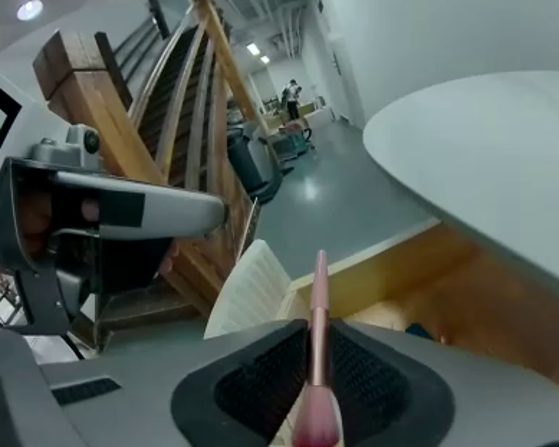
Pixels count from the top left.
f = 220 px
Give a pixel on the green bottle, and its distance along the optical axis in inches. I don't see any green bottle in this image.
